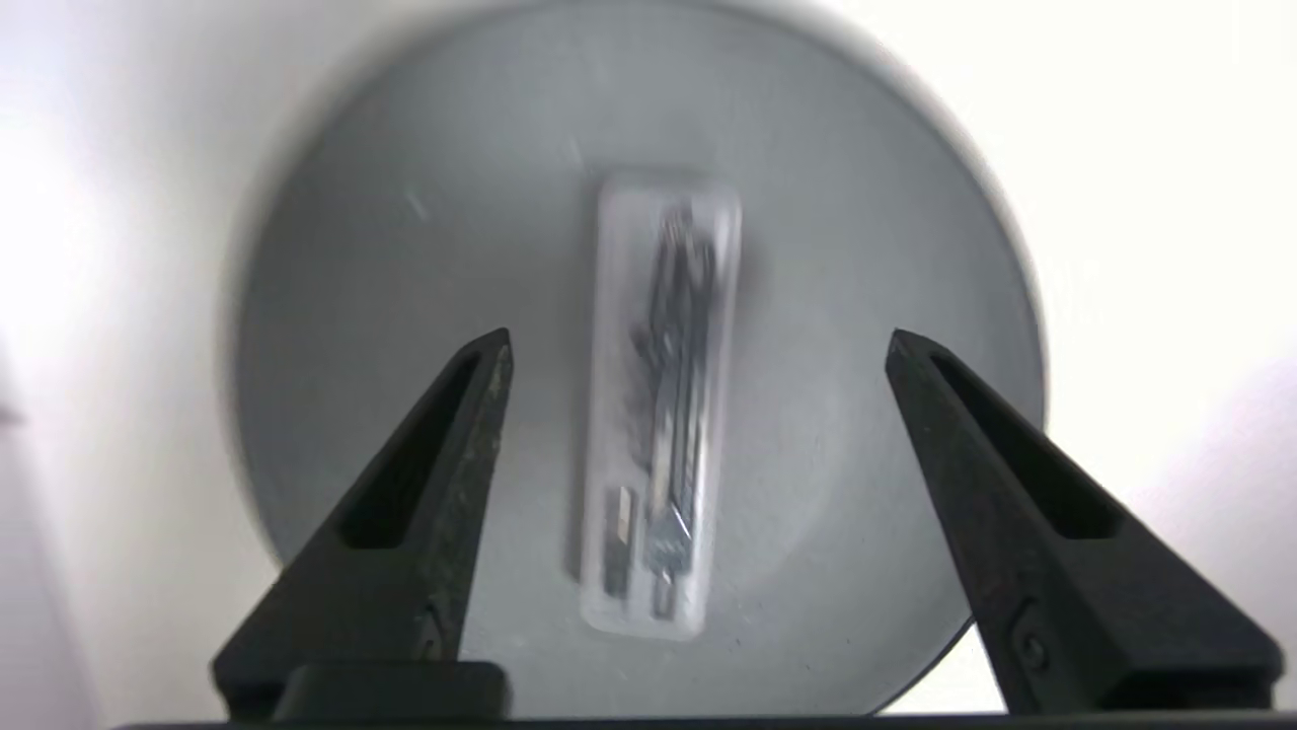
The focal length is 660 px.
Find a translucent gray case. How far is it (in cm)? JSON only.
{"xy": [659, 405], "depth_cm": 19.1}
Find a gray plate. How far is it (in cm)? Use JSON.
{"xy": [404, 252], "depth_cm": 19.1}
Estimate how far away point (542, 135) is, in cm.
17.9
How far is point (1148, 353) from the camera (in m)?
0.181
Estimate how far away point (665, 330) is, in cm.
18.4
